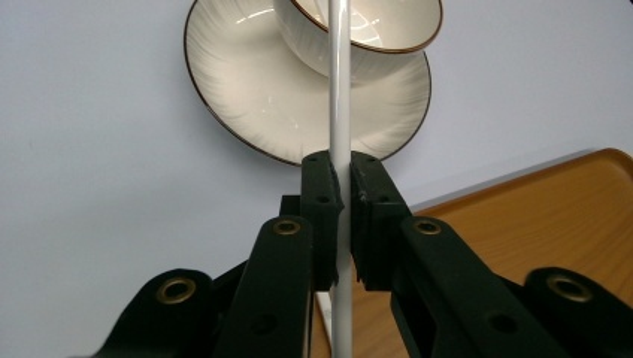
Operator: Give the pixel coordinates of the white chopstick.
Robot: <341, 90>
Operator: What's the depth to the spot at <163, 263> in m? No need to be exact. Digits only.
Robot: 0.19
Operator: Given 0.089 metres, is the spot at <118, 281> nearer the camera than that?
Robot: No.
